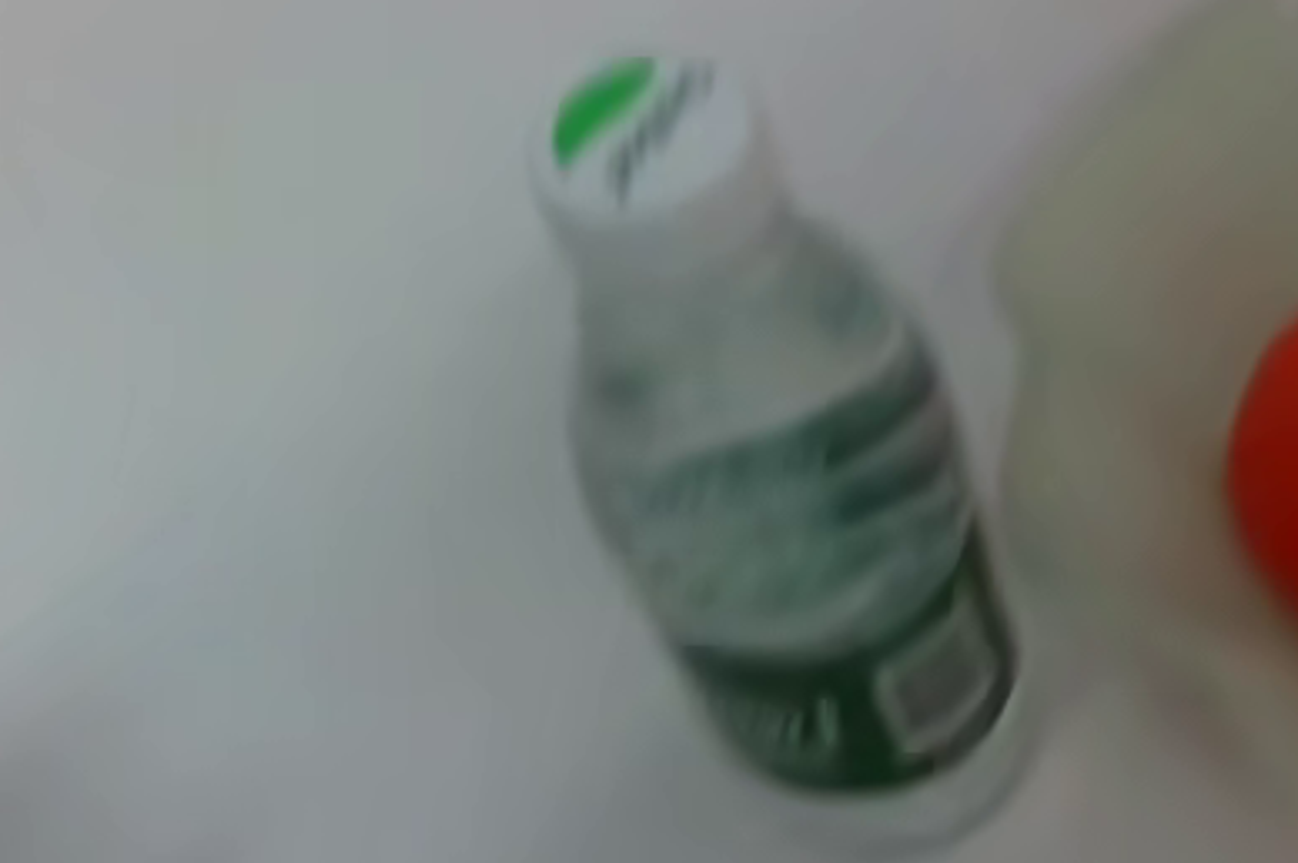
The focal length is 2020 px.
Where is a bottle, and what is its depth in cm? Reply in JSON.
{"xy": [767, 443], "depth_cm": 29.1}
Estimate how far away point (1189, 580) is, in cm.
34.9
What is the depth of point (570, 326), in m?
0.487
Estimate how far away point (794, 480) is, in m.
0.295
